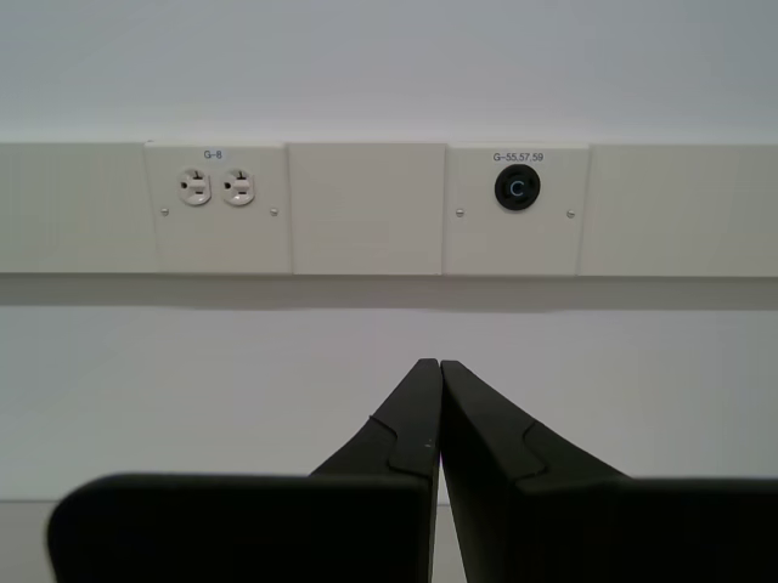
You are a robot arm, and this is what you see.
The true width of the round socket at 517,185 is 4.2 cm.
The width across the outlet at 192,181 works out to 2.9 cm.
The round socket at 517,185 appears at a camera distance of 42.9 cm.
